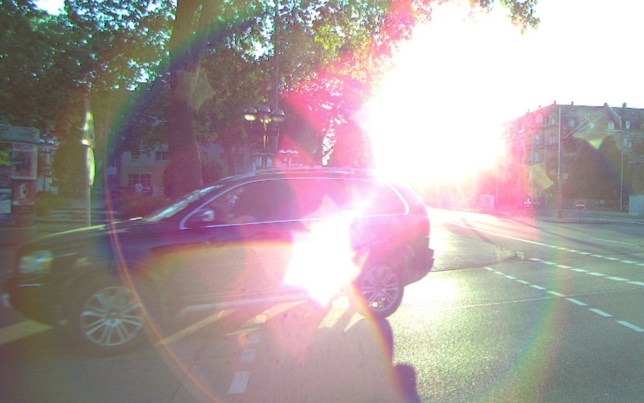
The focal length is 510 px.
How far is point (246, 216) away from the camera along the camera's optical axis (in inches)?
221

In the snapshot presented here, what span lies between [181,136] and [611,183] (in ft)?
234

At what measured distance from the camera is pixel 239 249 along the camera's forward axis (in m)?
5.42

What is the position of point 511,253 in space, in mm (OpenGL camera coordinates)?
(5034, -1327, -13128)

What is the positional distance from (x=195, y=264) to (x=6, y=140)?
988 cm

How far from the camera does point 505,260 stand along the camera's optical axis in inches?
469

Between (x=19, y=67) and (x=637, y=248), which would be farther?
(x=19, y=67)

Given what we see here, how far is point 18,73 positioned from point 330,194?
16.5 meters

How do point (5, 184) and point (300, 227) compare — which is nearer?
point (300, 227)

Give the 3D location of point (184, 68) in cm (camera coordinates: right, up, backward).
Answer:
(-356, 336, -1375)

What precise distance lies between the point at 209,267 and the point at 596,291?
5.88 meters

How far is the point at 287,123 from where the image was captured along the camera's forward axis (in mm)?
51314

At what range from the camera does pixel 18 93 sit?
63.3 ft

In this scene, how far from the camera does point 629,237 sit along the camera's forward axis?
17617 mm

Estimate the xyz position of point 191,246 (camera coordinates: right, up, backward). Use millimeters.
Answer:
(-1299, -437, -5354)

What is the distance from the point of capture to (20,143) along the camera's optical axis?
1322 centimetres

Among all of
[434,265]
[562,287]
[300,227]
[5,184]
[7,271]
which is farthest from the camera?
[5,184]

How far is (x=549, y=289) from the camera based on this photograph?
8.00 metres

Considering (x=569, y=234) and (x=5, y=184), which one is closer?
(x=5, y=184)

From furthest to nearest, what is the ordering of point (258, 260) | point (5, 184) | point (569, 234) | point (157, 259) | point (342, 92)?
point (342, 92)
point (569, 234)
point (5, 184)
point (258, 260)
point (157, 259)

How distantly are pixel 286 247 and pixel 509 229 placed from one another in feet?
61.9

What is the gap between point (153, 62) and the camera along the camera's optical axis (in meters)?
54.6

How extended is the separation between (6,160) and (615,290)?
13.4 m
